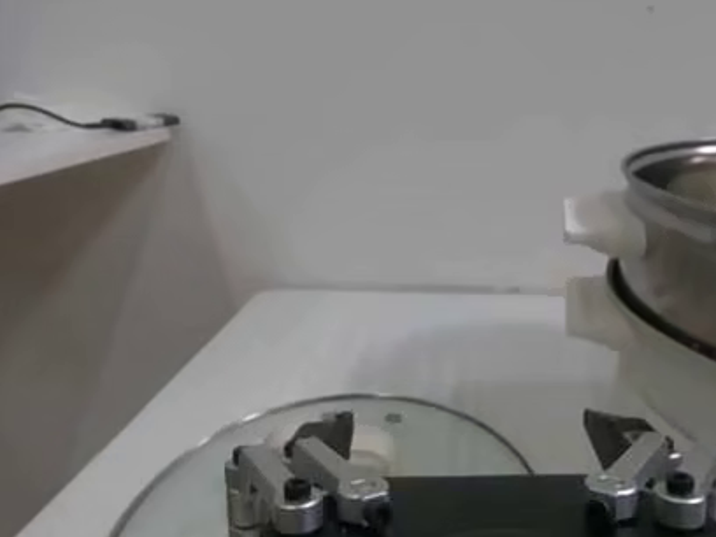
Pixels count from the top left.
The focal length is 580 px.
**Question:** Determine whether point x=304, y=78 or point x=546, y=386 is closer to the camera.
**Answer:** point x=546, y=386

**Question:** Point x=616, y=516 is it farther from camera than point x=74, y=199? Reply YES or NO.
**Answer:** NO

**Question:** How do point x=41, y=297 and point x=332, y=376 compare, which is closer to the camera?
**Answer:** point x=332, y=376

**Question:** What depth would a depth sensor at the camera report for point x=278, y=183?
**Answer:** 73.5 centimeters

**Question:** How far does point x=74, y=199 sit from point x=41, y=297?
**Answer:** 16.7 centimeters

